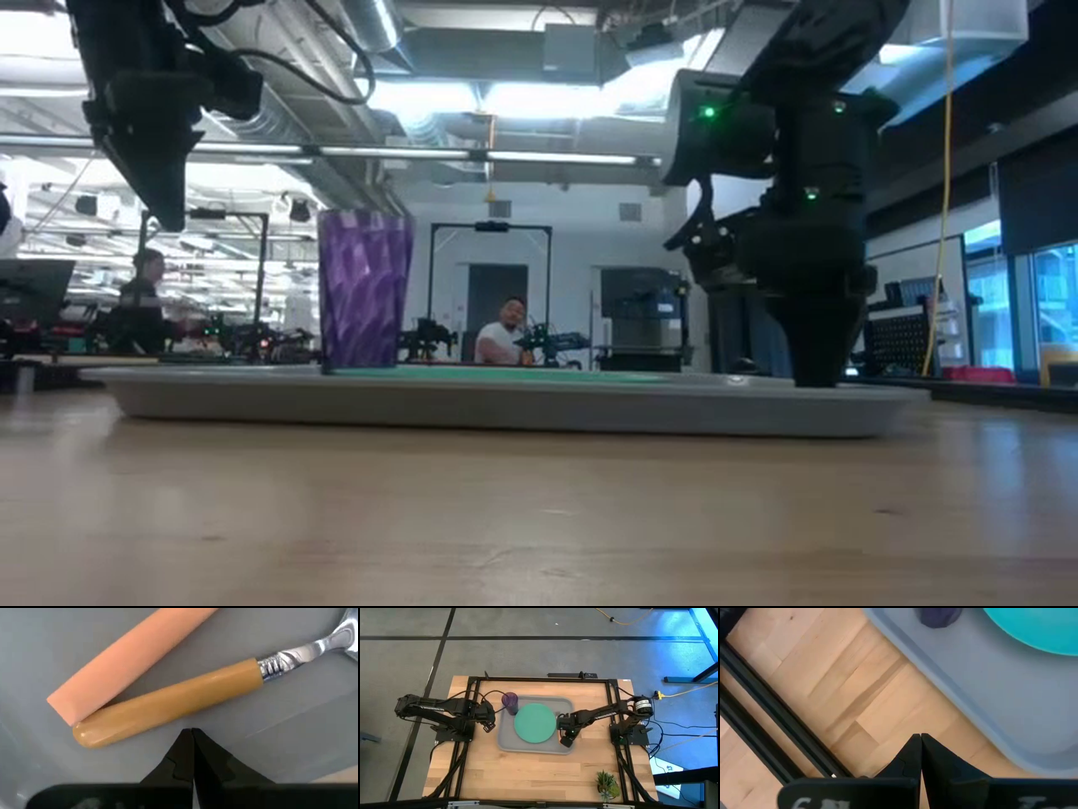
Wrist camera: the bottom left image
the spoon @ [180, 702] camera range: 95 millimeters.
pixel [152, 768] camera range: 115 millimeters.
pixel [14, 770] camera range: 117 millimeters.
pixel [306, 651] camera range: 90 millimeters.
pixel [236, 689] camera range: 94 millimeters.
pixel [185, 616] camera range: 84 millimeters.
